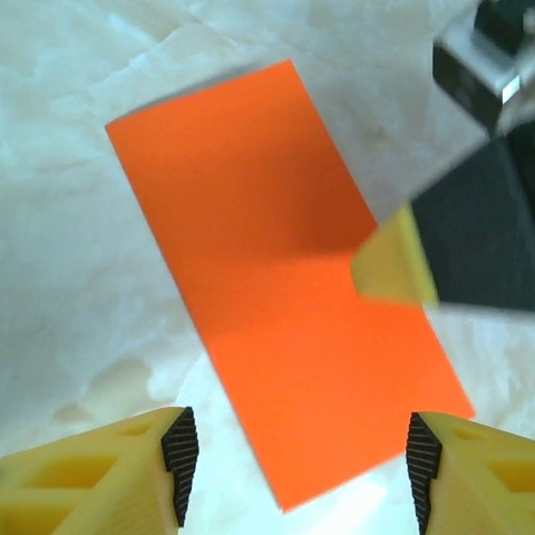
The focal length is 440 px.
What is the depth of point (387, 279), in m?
0.15
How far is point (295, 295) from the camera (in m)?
0.21
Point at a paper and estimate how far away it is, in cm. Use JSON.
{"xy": [284, 323], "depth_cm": 20.4}
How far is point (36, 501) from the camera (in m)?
0.06
